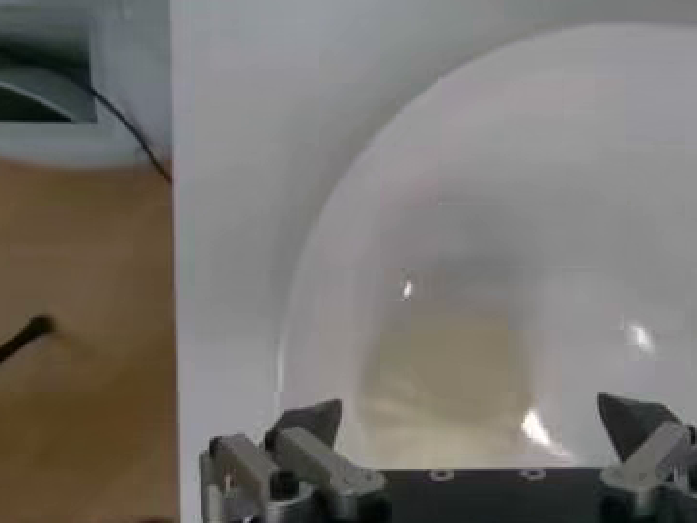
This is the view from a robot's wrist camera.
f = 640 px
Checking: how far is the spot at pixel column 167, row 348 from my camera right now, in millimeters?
Roughly 1071 mm.
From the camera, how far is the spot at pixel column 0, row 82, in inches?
I'd estimate 33.0 in.
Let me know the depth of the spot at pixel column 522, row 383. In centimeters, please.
29.8 cm or so.
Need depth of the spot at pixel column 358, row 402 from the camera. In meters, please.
0.303 m from the camera.
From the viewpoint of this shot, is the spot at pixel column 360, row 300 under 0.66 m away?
yes
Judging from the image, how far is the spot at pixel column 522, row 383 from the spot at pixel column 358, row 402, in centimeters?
My estimate is 7.9 cm.
